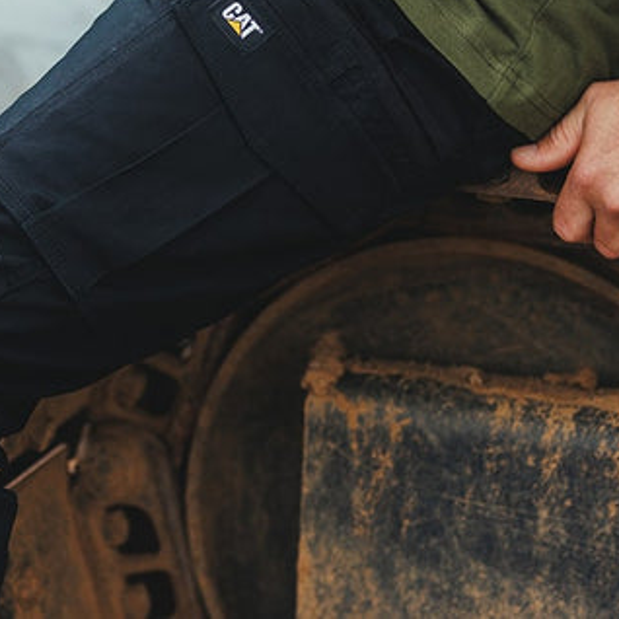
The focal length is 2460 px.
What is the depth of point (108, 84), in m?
1.580
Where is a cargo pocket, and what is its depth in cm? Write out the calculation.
Position in the image: (117, 152)
Endpoints: (20, 222), (215, 90)
Apparent size = √((215 − 20)² + (222 − 90)²) = 235 px
Physical size ≈ 15.1 cm
Distance = focal length × physical size ÷ apparent size = 2460 × 15.1 ÷ 235 = 158.1 cm
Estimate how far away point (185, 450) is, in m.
1.892
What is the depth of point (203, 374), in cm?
186.9
